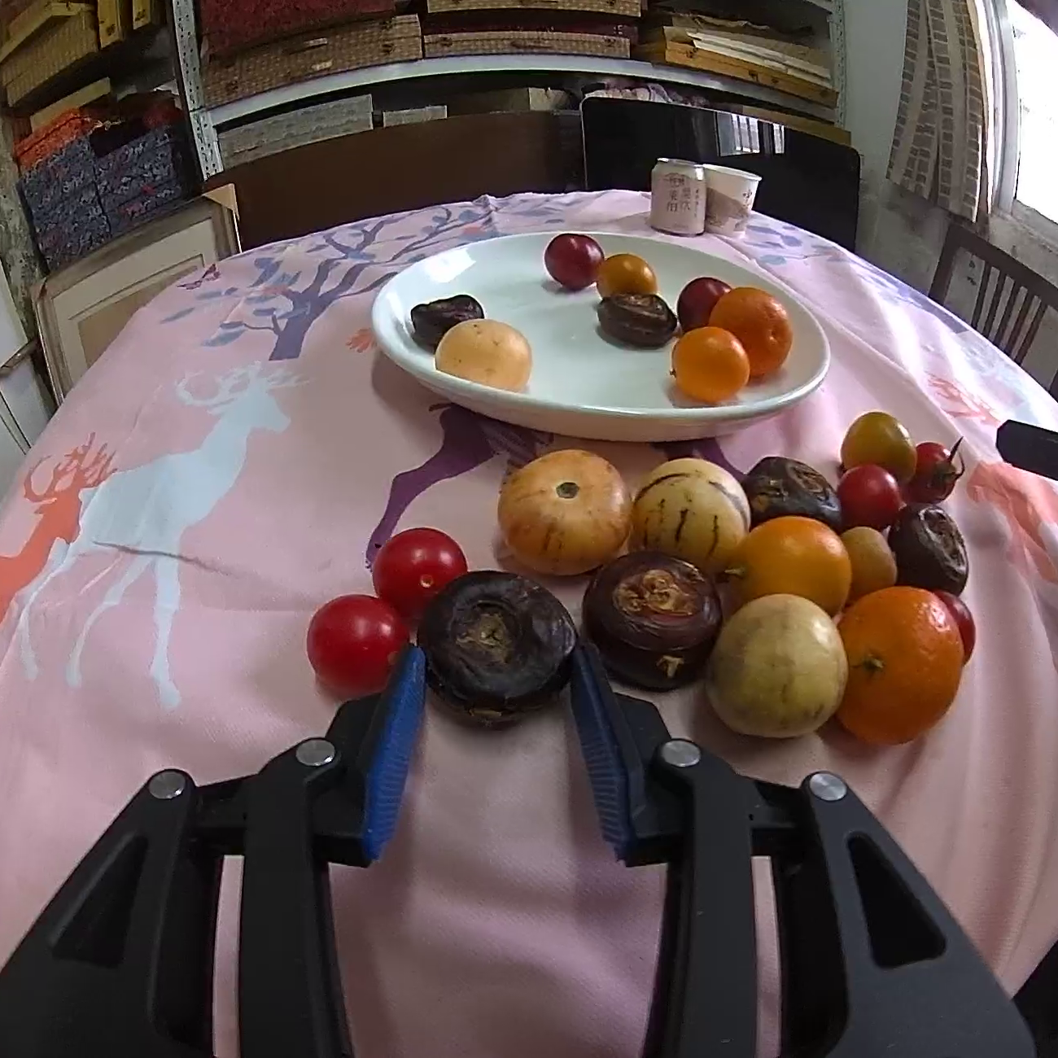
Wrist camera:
Q1. narrower than 0.02m, the dark brown fruit at (495,644)? Return a boolean.
A1. false

Q2. If I'm looking through this camera, how far away is the paper cup? Use a full sentence.
A2. Looking through the camera, the paper cup is about 0.430m away.

Q3. Give me the range from the camera to the can. Tell me briefly.
A3. The can has a depth from the camera of 0.434m.

Q4. how far apart the pale yellow fruit at (484,355) and the white oval plate at (585,406)
Use a full sentence.
A4. The distance of the pale yellow fruit at (484,355) from the white oval plate is about 0.054m.

